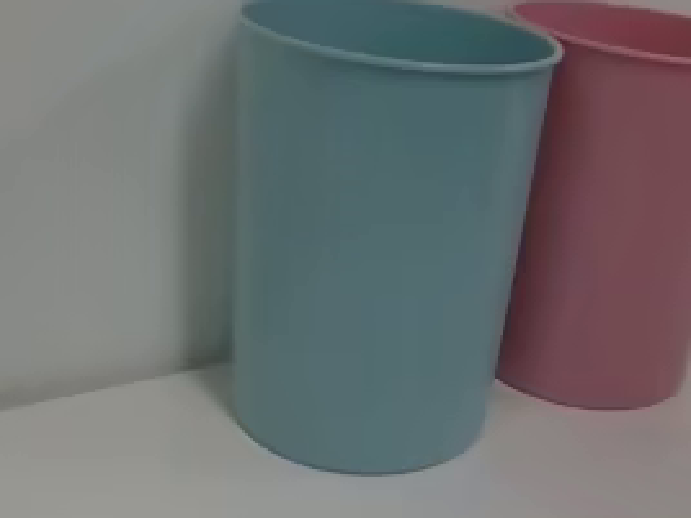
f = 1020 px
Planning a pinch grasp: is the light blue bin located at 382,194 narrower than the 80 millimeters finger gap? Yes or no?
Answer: no
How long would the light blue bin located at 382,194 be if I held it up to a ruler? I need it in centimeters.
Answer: Roughly 26.7 centimeters at its longest.
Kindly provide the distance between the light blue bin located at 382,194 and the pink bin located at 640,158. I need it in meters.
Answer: Somewhere around 0.164 meters.
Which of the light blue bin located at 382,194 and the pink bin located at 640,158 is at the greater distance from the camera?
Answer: That would be the pink bin.
